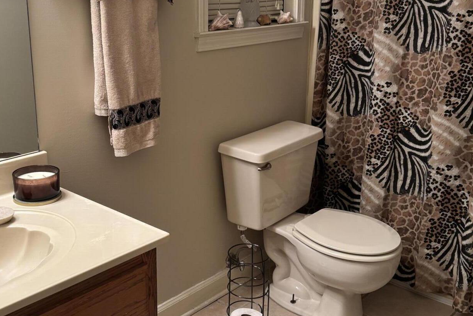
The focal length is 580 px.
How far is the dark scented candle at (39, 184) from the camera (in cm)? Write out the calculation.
Edge pixels: (13, 184), (60, 184)
Real size ≈ 13.3 cm
Size in the image = 60 − 13 = 47 px
Distance = focal length × real size / size in the image = 580 × 13.3 / 47 = 164.1 cm
